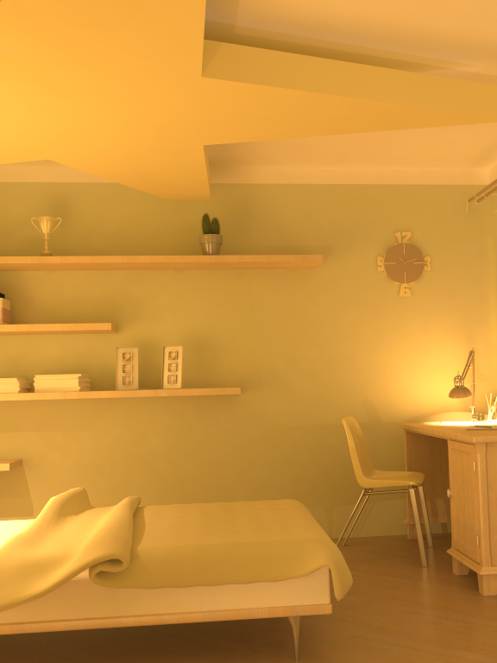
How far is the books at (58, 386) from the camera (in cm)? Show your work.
Edge pixels: (34, 386), (90, 386)
Real size: about 33.7 cm
Apparent size = 90 - 34 = 56 px
Focal length: about 770 px
Depth = focal length * real size / apparent size = 770 * 33.7 / 56 = 463.4 cm
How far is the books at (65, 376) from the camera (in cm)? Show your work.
Edge pixels: (34, 377), (87, 375)
Real size: about 32.0 cm
Apparent size = sqrt((87 - 34)^2 + (377 - 375)^2) = 53 px
Depth = focal length * real size / apparent size = 770 * 32.0 / 53 = 464.9 cm
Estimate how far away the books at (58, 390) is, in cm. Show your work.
Edge pixels: (34, 392), (89, 389)
Real size: about 33.7 cm
Apparent size = sqrt((89 - 34)^2 + (392 - 389)^2) = 55 px
Depth = focal length * real size / apparent size = 770 * 33.7 / 55 = 471.8 cm
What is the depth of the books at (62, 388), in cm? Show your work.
Edge pixels: (34, 389), (90, 389)
Real size: about 33.9 cm
Apparent size = 90 - 34 = 56 px
Depth = focal length * real size / apparent size = 770 * 33.9 / 56 = 466.1 cm
